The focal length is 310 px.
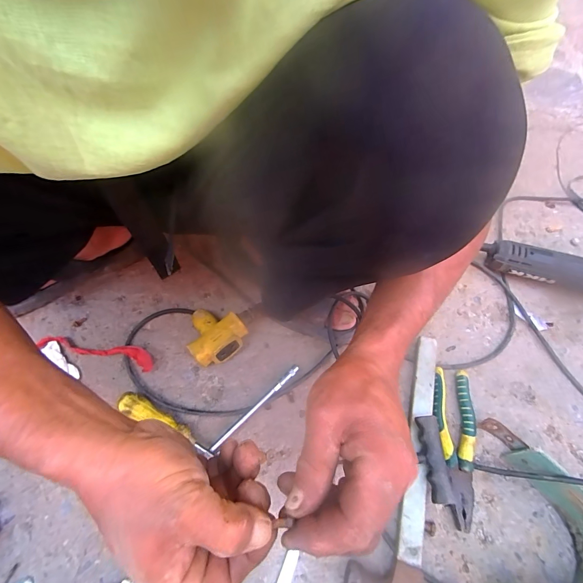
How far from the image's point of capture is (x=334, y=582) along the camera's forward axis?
1.161 ft

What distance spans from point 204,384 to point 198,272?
19.6 centimetres

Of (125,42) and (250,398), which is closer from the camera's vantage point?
(125,42)

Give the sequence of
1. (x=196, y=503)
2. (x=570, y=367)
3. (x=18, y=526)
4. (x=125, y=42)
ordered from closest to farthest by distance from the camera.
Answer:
(x=125, y=42)
(x=196, y=503)
(x=18, y=526)
(x=570, y=367)

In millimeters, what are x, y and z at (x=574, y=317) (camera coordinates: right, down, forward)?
(498, 46, 554)

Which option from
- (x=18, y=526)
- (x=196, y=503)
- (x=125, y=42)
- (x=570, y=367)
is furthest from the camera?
(x=570, y=367)

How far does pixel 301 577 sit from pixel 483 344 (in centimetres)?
41.6

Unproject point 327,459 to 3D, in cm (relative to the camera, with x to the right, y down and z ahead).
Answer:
(2.3, 10.7, 20.1)

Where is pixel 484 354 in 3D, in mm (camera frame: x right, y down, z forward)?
(309, 100, 503)

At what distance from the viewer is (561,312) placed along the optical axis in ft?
1.826

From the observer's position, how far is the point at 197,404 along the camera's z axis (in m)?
0.446

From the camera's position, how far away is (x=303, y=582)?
35.6 centimetres

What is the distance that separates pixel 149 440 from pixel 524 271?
0.623 metres

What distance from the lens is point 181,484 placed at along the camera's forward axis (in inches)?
7.05

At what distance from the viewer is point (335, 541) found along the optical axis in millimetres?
172

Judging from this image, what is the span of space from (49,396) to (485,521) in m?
0.490

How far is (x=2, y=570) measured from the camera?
34.9 cm

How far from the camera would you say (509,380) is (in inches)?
19.16

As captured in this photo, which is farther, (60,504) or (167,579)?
(60,504)

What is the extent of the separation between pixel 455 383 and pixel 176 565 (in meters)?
0.430

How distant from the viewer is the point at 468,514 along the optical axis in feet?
1.244

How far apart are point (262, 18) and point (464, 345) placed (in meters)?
0.518

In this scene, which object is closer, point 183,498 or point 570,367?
point 183,498
